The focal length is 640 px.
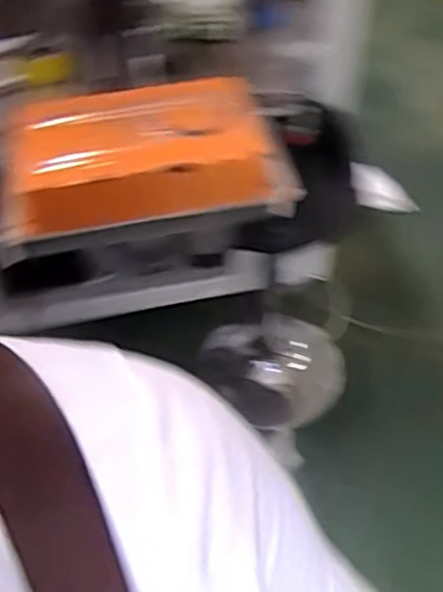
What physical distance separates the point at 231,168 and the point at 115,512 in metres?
0.707

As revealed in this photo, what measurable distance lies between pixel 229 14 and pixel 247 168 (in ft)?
1.474

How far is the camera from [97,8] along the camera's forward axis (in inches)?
47.75

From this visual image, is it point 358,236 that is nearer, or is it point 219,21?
point 219,21

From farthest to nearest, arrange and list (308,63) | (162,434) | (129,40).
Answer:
(308,63), (129,40), (162,434)

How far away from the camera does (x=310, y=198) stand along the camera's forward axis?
135.1cm

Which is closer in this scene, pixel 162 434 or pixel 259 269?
pixel 162 434

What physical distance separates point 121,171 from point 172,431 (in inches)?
26.58

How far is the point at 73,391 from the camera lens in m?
0.234

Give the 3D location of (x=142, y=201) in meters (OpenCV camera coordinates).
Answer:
(-0.112, -0.133, 0.902)

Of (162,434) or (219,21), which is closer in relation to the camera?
(162,434)

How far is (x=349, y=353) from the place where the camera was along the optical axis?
188.0 cm

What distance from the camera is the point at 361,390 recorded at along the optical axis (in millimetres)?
1790

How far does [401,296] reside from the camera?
1.978m

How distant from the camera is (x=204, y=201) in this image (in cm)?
89.9

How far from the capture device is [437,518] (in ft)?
5.231

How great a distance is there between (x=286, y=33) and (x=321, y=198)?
1.213 ft

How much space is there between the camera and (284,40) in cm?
135.7

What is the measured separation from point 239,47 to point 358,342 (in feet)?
3.309

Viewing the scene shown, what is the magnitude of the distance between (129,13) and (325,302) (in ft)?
3.380

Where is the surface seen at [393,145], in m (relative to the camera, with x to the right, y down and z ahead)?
(0.682, -0.596, 2.487)

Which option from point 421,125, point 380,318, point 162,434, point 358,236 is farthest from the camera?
point 421,125

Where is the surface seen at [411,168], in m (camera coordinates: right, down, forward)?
(0.732, -0.489, 2.423)
